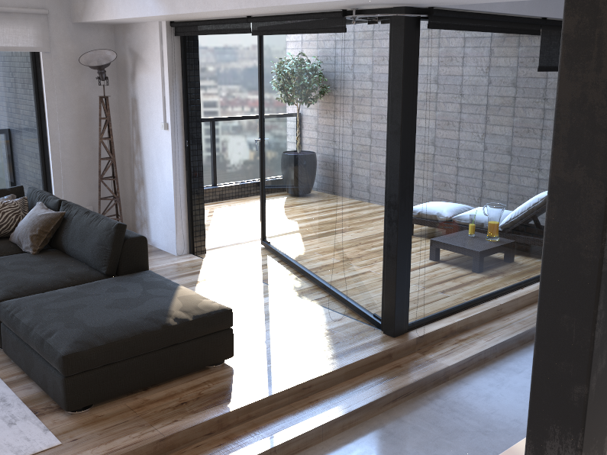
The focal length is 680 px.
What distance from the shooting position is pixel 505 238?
200 inches

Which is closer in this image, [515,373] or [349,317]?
[515,373]

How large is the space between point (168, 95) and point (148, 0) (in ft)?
3.16

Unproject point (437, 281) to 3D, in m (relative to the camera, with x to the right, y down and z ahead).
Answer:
(0.92, 0.37, 4.62)

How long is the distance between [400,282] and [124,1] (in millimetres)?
3143

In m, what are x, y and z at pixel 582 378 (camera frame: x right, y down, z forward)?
(0.44, 0.24, 1.04)

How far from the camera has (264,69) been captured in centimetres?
618

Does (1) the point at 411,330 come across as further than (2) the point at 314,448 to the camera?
Yes

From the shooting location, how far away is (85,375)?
343 centimetres

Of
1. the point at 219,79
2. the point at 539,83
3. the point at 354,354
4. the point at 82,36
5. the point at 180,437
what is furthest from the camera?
the point at 219,79

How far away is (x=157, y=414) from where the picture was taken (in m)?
3.44

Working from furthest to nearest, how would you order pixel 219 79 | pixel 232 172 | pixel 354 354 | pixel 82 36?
pixel 219 79
pixel 232 172
pixel 82 36
pixel 354 354

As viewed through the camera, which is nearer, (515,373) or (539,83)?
(515,373)

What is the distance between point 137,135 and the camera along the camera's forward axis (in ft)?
21.2

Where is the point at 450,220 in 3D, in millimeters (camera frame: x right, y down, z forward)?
(1003, -50, 4590)

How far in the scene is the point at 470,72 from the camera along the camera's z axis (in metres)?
4.44

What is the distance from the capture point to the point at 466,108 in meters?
4.48

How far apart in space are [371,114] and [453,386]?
5.94ft

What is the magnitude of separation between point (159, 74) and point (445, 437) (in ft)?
13.0

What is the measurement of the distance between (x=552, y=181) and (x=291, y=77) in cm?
476

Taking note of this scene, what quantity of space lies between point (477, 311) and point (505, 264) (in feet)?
1.80

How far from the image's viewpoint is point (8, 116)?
20.1ft

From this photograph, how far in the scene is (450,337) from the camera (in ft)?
15.2
